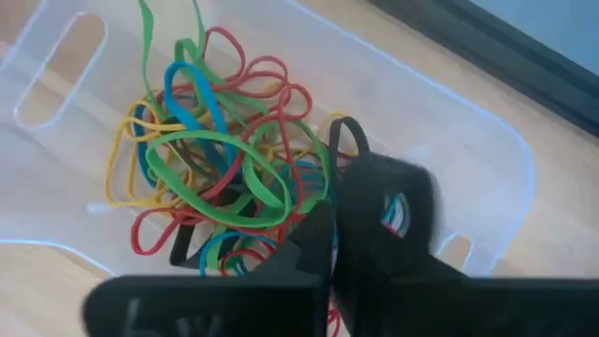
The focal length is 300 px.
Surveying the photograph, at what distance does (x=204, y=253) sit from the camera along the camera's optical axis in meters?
0.15

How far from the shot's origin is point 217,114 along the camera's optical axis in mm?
154

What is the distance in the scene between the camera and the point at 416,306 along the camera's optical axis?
4.4 cm

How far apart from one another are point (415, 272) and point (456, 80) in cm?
17.8

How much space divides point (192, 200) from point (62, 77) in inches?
5.28

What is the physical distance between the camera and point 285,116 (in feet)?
0.61

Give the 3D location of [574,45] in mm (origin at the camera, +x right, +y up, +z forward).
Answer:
(181, 81, 197)

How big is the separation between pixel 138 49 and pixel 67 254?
0.451ft

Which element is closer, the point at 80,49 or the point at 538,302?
the point at 538,302

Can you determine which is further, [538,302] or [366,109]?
[366,109]

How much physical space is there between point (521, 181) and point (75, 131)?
28.8 centimetres

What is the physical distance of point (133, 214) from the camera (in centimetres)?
19.0

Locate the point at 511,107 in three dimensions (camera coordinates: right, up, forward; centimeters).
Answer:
(14.0, 4.0, 19.6)

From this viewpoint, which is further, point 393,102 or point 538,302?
point 393,102

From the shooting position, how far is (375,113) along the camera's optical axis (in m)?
0.20

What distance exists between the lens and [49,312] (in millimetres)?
187

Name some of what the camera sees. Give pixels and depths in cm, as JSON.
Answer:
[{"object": "bin", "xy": [468, 140], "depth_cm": 19.5}]

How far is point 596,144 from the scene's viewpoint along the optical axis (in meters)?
0.20
